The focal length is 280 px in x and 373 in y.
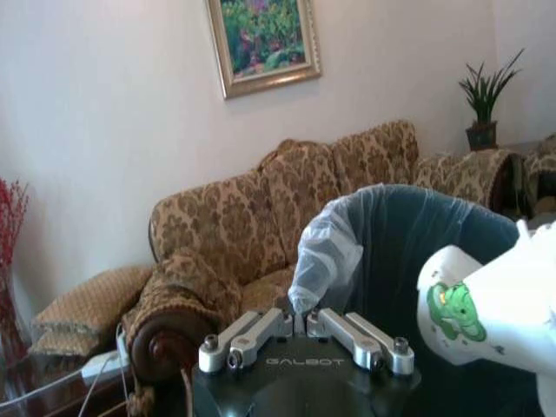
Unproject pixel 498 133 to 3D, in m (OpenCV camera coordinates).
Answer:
(2.491, -0.663, 3.246)

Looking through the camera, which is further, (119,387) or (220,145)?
(220,145)

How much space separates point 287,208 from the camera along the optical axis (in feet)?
6.264

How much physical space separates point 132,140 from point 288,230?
112.2 cm

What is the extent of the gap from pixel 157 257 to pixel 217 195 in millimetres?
450

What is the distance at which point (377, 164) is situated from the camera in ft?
6.943

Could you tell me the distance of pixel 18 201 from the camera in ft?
5.388

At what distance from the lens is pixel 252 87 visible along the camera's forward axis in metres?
2.104

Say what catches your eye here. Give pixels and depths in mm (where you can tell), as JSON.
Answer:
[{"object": "wad", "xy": [486, 313]}, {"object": "bin", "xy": [408, 252], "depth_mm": 288}]

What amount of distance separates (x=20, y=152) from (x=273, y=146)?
156.9 centimetres

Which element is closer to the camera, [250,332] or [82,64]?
[250,332]

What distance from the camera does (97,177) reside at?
5.832ft

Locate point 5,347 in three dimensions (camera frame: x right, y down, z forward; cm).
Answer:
(-145.5, 54.5, 146.9)

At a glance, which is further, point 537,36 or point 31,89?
point 537,36

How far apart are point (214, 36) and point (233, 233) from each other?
1064mm

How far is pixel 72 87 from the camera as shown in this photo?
5.646ft

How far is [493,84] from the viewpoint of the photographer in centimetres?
264.0

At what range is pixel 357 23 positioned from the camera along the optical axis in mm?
2417
